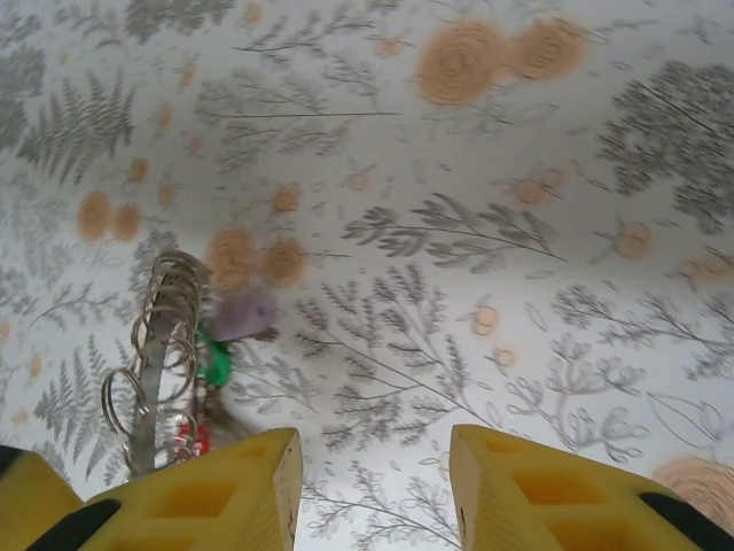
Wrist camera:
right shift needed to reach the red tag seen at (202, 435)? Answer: no
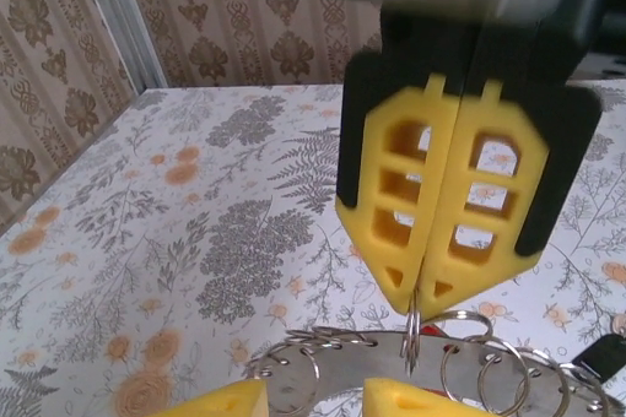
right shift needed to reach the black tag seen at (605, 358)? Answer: yes
